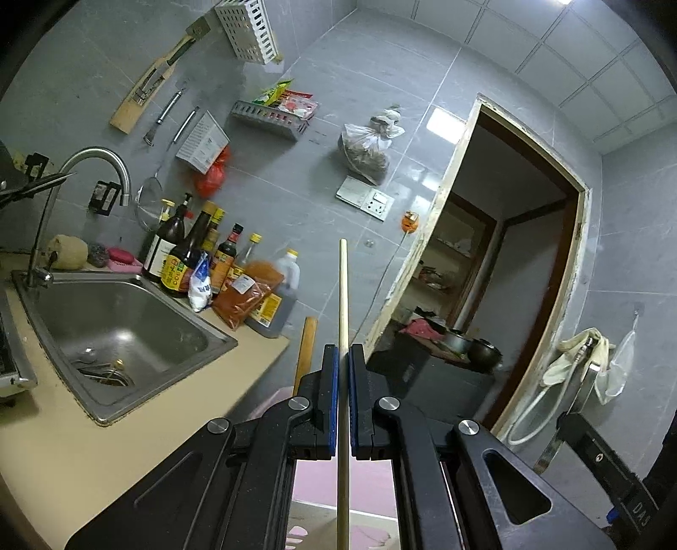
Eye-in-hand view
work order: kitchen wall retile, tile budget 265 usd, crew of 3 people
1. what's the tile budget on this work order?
265 usd
2. I need the actual distance from the doorway @ 507,253 to the spot at pixel 470,109, not the on-screen one. Give it in cm. A rough figure will do. Number only.
127
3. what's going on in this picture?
a tilted view of a grey-tiled kitchen, with a counter holding a sink and bottles on the left, an opening to another room on the right, and a black gripper in front with a thin stick between its jaws.
4. Is distance camera to the doorway @ 507,253 smaller than 90 centimeters? Reply YES or NO.
NO
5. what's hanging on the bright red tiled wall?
the wall tiles are actually grey, with things like utensils, baskets and a plastic bag hanging on them.
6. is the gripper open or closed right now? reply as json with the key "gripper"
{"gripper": "closed"}
